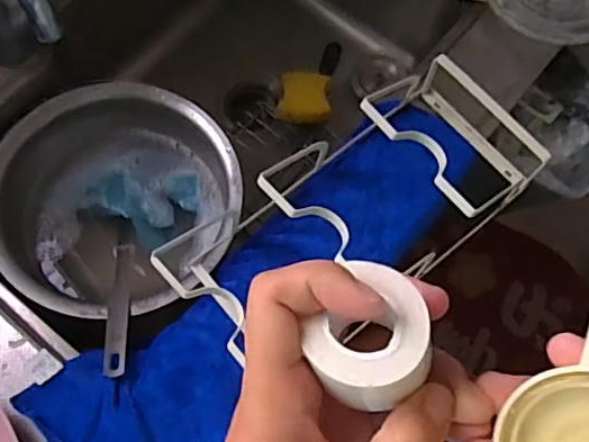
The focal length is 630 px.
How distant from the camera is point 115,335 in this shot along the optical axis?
0.627 meters

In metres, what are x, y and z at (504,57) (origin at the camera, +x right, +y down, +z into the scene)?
(0.256, -0.200, 0.791)

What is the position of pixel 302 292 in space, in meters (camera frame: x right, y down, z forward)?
(0.002, 0.026, 0.223)

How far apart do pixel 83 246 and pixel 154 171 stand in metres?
0.133

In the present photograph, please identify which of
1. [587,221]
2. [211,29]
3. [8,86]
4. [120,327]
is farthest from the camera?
[587,221]

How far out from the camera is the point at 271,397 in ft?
0.727

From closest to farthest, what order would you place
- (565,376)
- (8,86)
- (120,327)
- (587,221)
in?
(565,376)
(120,327)
(8,86)
(587,221)

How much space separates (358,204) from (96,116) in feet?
1.186

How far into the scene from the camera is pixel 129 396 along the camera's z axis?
1.915 feet

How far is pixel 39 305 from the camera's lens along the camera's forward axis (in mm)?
648

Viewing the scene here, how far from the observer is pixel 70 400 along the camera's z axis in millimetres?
580

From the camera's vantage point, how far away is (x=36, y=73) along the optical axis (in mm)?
755

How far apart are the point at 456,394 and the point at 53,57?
0.705m

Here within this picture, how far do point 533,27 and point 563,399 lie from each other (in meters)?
0.643

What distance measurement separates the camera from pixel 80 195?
2.564 feet

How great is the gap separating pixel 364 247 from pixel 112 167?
35.5 centimetres

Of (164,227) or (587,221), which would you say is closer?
(164,227)

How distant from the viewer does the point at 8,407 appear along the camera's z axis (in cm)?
55.7

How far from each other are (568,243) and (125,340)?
4.031ft

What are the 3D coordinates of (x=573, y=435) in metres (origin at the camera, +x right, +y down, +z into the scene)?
(0.096, 0.075, 0.222)

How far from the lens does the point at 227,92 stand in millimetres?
984

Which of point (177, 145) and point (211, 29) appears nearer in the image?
point (177, 145)
